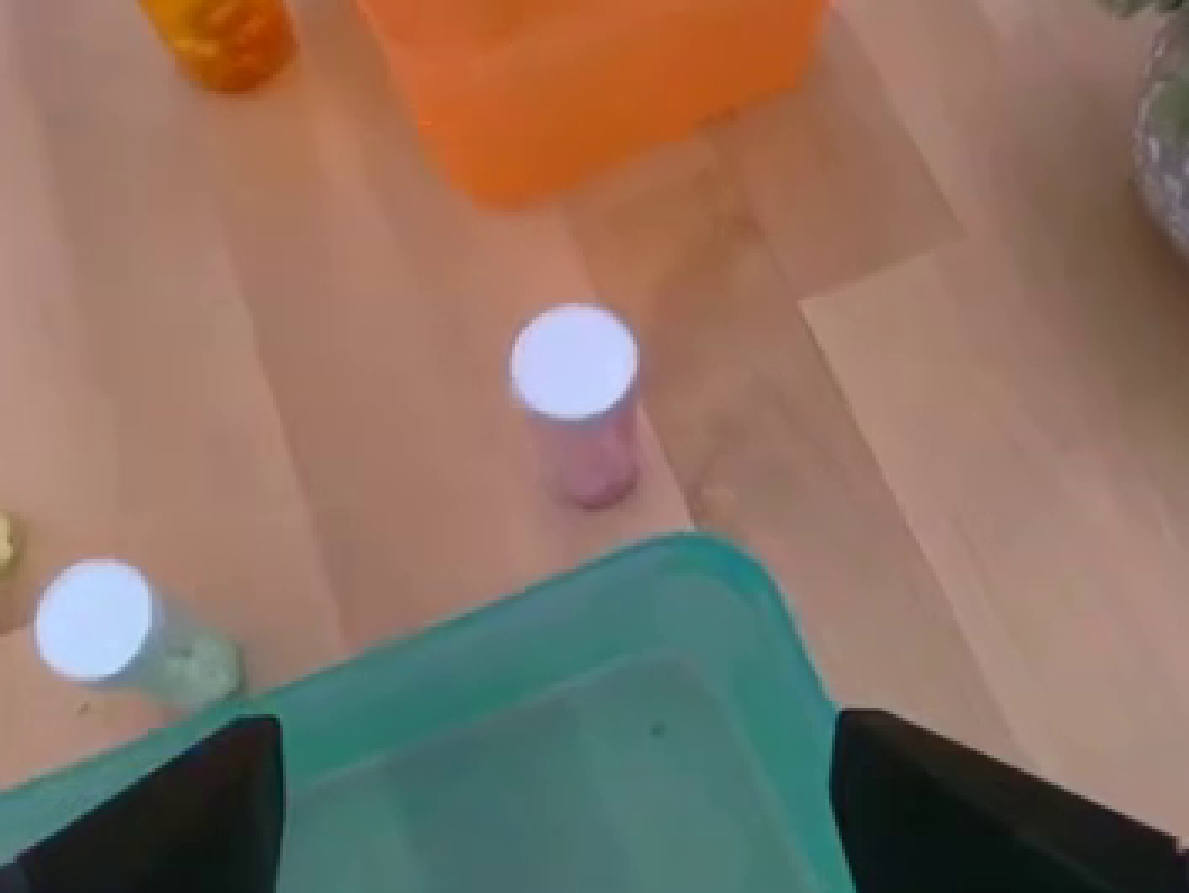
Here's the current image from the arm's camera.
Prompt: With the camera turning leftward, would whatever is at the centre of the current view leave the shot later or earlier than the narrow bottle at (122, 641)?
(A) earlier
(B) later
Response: (A)

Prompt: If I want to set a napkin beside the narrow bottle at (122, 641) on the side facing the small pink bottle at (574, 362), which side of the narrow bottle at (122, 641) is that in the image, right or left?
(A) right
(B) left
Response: (A)

